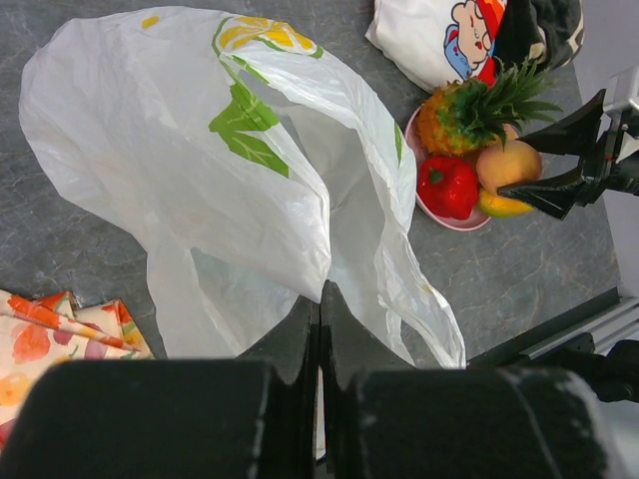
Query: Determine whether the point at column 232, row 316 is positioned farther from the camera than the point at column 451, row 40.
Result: Nope
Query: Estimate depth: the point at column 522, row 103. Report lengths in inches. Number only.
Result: 17.2
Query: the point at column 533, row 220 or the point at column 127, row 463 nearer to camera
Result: point at column 127, row 463
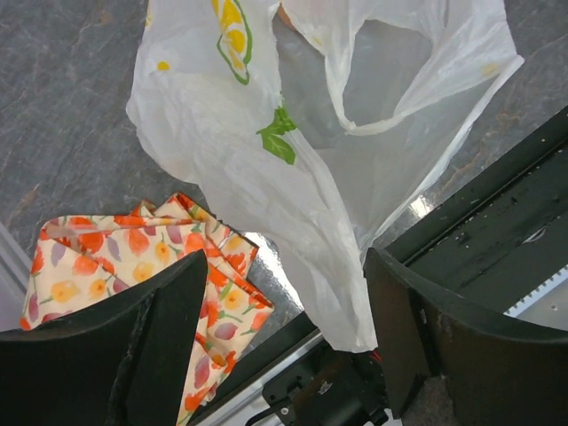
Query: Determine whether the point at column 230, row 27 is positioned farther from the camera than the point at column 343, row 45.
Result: Nope
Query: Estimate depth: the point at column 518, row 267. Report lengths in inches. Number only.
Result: 16.3
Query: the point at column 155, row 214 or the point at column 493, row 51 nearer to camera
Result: point at column 493, row 51
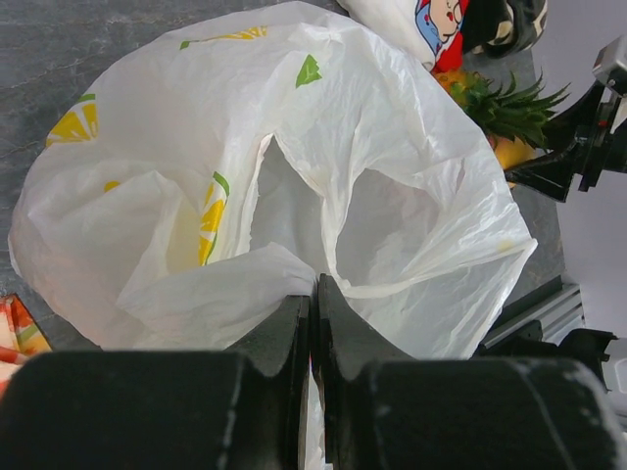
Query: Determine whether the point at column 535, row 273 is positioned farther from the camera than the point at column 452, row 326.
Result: Yep
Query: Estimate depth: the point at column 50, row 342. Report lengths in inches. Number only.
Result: 11.4
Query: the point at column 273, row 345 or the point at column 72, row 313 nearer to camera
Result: point at column 273, row 345
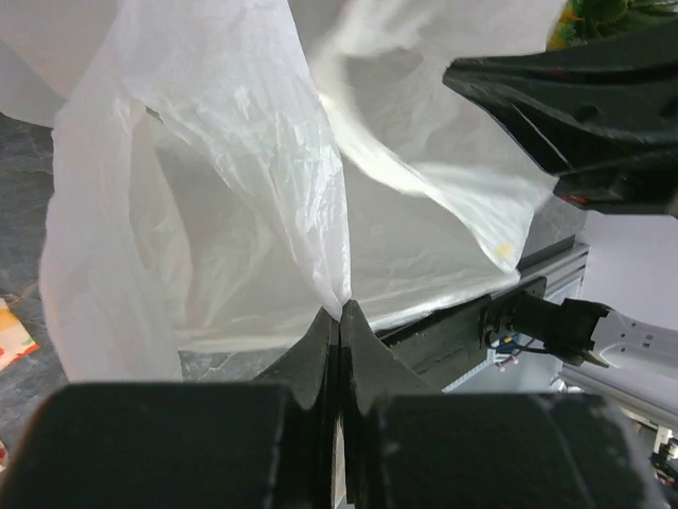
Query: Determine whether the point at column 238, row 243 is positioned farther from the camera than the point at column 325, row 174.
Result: Yep
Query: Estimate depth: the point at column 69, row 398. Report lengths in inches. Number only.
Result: 1.3
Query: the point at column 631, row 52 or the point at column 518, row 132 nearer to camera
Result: point at column 631, row 52
